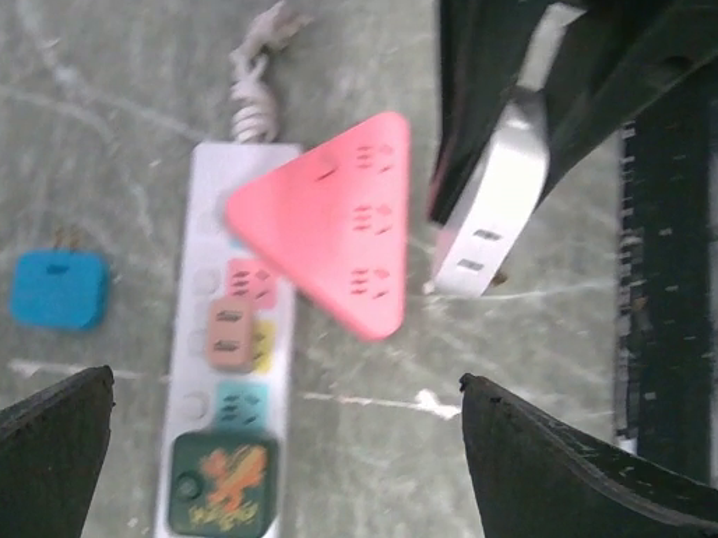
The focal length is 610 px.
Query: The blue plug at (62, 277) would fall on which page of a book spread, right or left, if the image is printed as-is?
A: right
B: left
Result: B: left
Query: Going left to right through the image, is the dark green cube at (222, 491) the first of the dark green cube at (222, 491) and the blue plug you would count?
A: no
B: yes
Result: A: no
